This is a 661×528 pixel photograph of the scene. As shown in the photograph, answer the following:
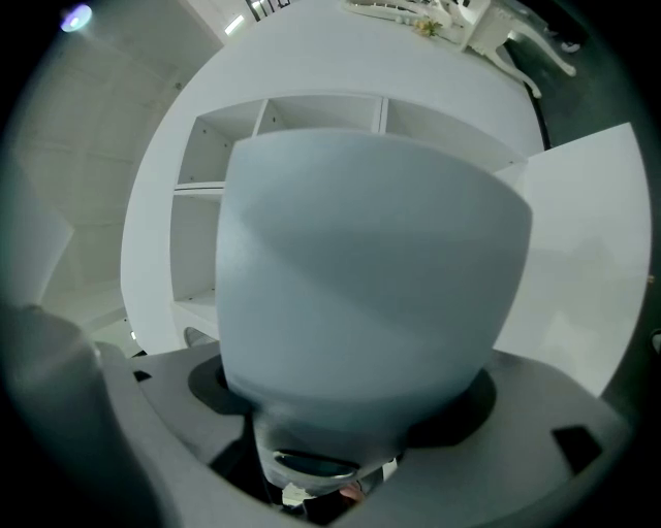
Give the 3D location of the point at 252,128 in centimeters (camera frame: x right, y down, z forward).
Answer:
(-29.8, -48.8, 43.8)

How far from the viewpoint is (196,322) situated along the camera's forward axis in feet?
1.346

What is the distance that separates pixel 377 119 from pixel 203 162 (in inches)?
24.22

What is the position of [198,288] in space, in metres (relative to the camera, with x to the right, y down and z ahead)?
(-0.582, 0.125, 0.549)

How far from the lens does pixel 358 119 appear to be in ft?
1.202

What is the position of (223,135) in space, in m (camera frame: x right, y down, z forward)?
(-0.454, -0.517, 0.464)

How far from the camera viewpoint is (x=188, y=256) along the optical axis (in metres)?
0.482

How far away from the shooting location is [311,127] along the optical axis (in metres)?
0.432

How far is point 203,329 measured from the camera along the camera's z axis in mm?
409

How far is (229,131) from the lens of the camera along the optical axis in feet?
1.450

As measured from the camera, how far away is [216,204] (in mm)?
567

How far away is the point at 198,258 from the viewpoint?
53.3 centimetres

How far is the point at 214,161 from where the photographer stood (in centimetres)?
48.1

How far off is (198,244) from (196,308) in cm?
25.8
